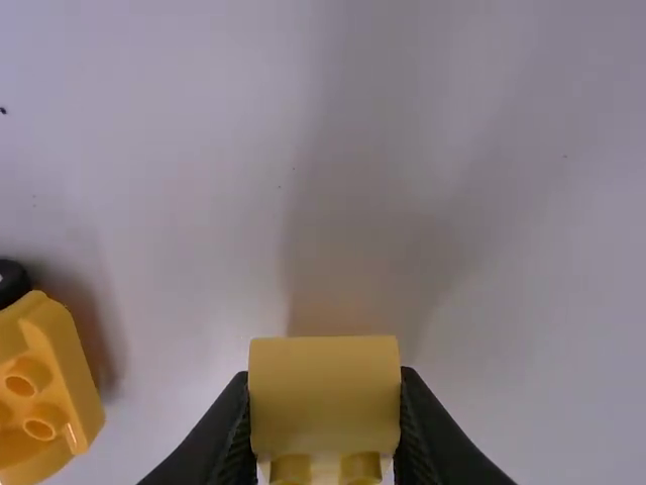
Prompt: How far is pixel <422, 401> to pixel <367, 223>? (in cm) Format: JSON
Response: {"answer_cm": 4.2}

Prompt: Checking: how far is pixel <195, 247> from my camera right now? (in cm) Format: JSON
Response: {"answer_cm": 10.2}

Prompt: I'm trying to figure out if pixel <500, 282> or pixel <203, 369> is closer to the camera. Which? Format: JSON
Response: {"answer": "pixel <500, 282>"}

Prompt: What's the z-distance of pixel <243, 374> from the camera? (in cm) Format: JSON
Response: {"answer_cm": 8.9}

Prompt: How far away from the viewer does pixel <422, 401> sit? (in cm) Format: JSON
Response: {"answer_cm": 7.4}

